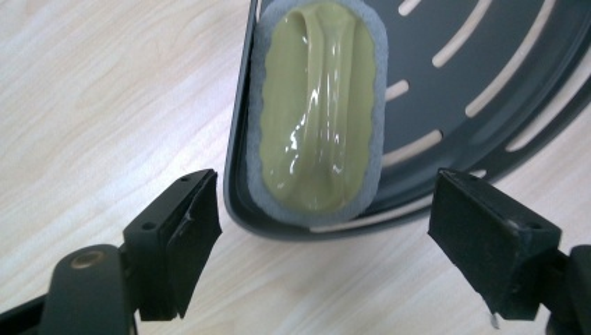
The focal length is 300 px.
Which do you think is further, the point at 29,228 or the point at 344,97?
the point at 29,228

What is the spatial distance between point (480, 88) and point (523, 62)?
0.114 feet

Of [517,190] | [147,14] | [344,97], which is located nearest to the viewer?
[344,97]

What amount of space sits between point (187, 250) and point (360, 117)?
0.113 meters

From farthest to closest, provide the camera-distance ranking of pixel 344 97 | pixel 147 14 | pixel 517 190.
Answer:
pixel 517 190 > pixel 147 14 > pixel 344 97

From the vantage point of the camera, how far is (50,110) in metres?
0.188

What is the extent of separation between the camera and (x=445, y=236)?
0.301 ft

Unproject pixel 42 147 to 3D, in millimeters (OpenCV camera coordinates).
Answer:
(-160, -13, 189)

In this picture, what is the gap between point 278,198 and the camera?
166mm

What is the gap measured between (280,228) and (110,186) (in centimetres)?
11.5

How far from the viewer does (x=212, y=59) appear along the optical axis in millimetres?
192

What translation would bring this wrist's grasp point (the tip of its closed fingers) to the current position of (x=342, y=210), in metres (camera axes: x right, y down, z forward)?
(0.017, 0.017, 0.059)

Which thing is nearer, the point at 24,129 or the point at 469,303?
the point at 24,129

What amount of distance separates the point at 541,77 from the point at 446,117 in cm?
7.1

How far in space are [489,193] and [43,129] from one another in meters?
0.239

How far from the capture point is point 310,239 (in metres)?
0.179

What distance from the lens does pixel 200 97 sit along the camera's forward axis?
19.3 cm

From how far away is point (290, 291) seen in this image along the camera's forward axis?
205mm

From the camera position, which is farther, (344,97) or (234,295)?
(234,295)

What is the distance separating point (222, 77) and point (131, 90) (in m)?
0.058

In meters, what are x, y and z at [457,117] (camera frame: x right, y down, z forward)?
(0.109, -0.033, 0.203)

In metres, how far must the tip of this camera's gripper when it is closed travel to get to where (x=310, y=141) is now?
0.044

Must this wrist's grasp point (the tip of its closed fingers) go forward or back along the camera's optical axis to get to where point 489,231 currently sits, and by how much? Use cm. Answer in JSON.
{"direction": "back", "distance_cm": 4.1}

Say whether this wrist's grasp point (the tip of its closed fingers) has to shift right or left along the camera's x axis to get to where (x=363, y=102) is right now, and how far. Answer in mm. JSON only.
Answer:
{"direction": "right", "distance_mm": 26}

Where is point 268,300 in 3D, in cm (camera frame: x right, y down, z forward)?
(-1.9, 9.0, 20.4)

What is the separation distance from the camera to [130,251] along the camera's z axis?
0.066 m

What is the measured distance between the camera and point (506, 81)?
20.3cm
